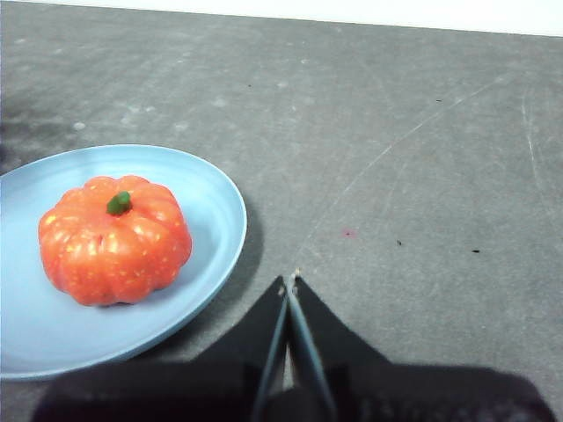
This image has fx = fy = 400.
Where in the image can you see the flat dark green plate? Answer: This photo doesn't show any flat dark green plate.
